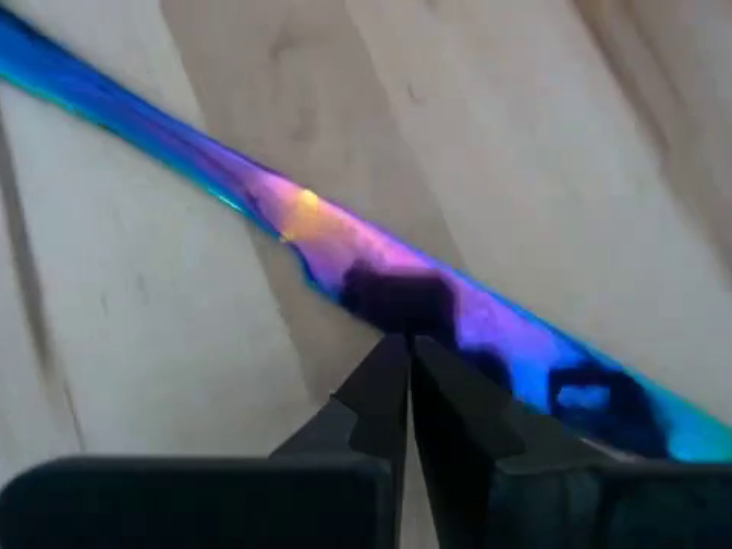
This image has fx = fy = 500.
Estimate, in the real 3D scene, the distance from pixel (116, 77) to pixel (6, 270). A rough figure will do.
~5 cm
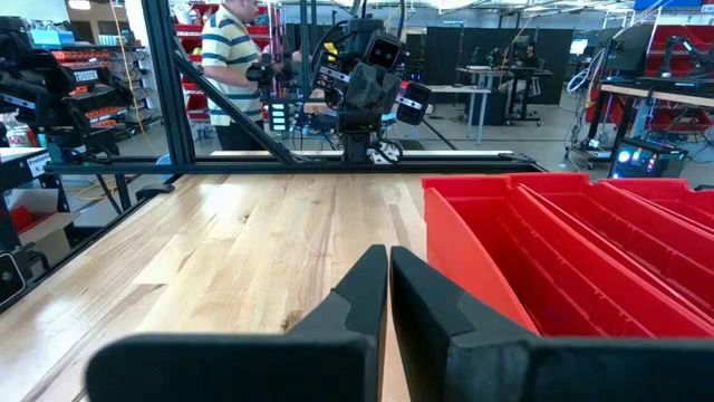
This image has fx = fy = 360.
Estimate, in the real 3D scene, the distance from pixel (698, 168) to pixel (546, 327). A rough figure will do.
~404 cm
